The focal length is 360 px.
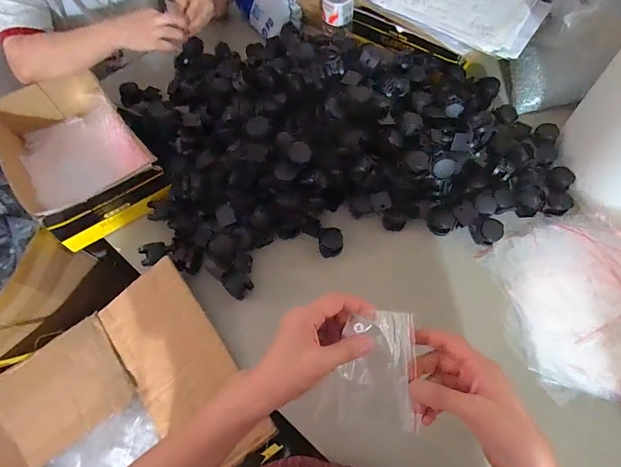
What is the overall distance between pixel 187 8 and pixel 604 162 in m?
0.86

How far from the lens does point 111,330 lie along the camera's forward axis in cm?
60.6

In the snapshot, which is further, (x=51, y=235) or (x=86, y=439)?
(x=51, y=235)

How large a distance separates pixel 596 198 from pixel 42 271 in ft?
3.17

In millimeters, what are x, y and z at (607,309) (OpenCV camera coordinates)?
(458, 117, 553)

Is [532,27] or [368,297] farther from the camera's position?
[532,27]

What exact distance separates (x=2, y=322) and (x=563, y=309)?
89.9 cm

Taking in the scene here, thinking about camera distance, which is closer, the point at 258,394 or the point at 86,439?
the point at 258,394

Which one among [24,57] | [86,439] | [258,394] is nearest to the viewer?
[258,394]

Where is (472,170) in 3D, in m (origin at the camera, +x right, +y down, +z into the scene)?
(0.307, -0.119, 0.676)

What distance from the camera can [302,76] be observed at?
2.091 ft

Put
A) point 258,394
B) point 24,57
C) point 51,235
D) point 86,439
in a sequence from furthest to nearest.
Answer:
1. point 24,57
2. point 51,235
3. point 86,439
4. point 258,394

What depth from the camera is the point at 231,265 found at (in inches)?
24.11

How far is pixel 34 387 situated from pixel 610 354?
0.88 meters

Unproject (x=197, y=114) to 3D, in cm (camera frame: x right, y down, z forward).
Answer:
(-22.1, -23.4, 70.6)

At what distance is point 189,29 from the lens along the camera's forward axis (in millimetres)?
755

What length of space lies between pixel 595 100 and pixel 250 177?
2.098 ft

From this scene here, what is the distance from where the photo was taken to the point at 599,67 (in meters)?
0.69

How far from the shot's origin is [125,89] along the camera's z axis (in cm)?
83.3

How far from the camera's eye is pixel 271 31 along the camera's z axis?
926mm

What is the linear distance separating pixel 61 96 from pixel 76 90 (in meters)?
0.03

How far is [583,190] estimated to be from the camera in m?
0.64

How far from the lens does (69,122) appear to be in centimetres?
78.8
